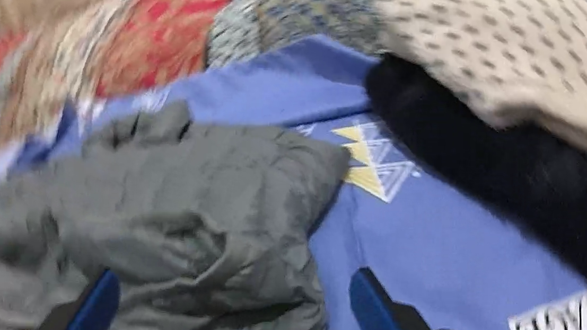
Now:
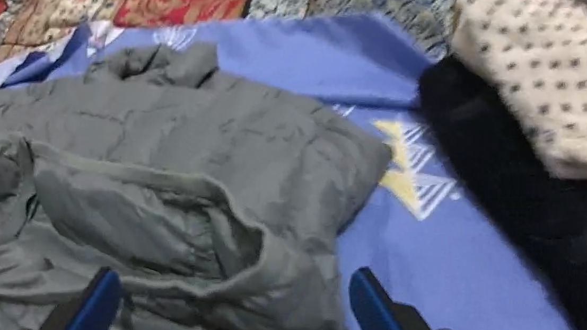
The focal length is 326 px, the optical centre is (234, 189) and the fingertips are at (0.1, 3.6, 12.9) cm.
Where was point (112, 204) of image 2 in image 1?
[126, 245]
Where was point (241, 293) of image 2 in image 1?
[221, 277]
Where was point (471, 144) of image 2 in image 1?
[418, 124]
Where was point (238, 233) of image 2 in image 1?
[217, 240]
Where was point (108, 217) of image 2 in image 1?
[126, 255]
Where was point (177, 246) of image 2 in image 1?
[181, 263]
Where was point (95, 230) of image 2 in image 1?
[117, 267]
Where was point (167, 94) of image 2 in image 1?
[153, 152]
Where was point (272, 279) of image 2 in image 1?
[240, 261]
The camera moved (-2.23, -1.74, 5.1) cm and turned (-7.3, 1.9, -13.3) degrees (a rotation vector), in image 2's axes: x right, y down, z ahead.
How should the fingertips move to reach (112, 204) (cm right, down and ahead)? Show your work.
In image 1: (126, 245)
Lens distortion: small
With the camera's turn undone = (126, 245) rotated by (7.3, -1.9, 13.3) degrees = (110, 176)
Parallax in y = 176 - 204 = -28 px
Pixels from centre = 176 - 189 = -13 px
Depth = (focal length * move down - pixels from centre * move ahead) / parallax = (326 * (-1.74) - (-13) * 5.1) / (-28) = (-567.24 - (-66.3)) / (-28) = -500.94 / (-28) = 17.9 cm
Right of the camera ~ -7.1 cm
Down from the camera ~ 0.9 cm
Offset = (right, down, depth) - fingertips = (-7.1, 0.9, 17.9) - (0.1, 3.6, 12.9) = (-7.2, -2.7, 5.0) cm
Between the fingers? no
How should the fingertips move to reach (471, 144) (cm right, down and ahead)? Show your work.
In image 1: (418, 124)
Lens distortion: too large to triangulate
Depth by eye ~ 23.7 cm
Right of the camera ~ 21.6 cm
Down from the camera ~ -4.1 cm
Offset = (right, down, depth) - fingertips = (21.6, -4.1, 23.7) - (0.1, 3.6, 12.9) = (21.5, -7.7, 10.8) cm
Between the fingers? no
